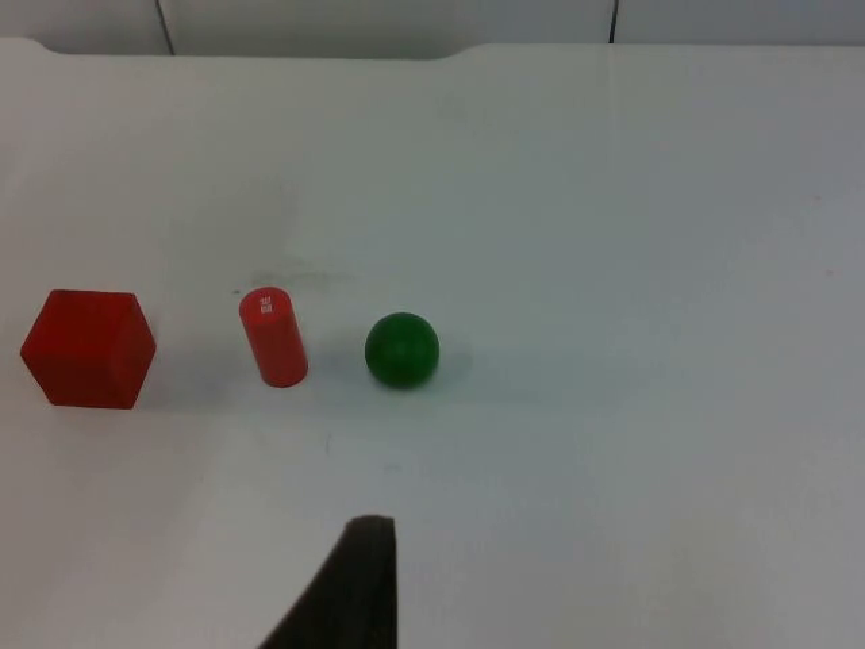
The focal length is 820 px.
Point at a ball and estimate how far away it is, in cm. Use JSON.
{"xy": [400, 349], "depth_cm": 45.9}
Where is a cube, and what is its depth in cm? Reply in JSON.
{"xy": [89, 346], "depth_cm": 44.9}
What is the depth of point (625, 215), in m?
0.575
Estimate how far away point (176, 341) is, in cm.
51.2
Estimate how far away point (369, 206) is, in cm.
59.0
